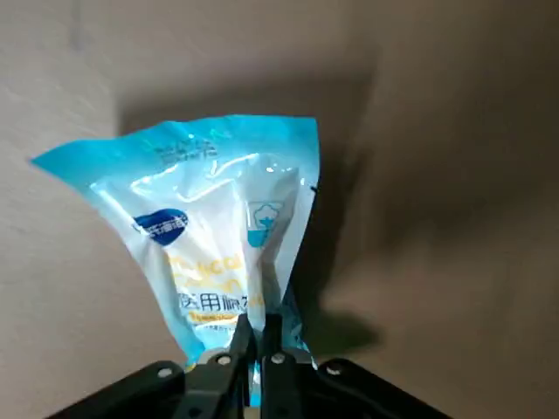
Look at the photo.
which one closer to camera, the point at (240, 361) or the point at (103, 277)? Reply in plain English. The nearer one is the point at (240, 361).
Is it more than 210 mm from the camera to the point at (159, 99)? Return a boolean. False
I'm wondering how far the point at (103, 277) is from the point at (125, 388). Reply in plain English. They're about 90 mm apart.
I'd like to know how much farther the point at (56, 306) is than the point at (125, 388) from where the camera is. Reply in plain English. My estimate is 89 mm.
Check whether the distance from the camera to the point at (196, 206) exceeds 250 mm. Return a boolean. False
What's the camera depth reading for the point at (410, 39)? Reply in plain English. Close to 108 mm.
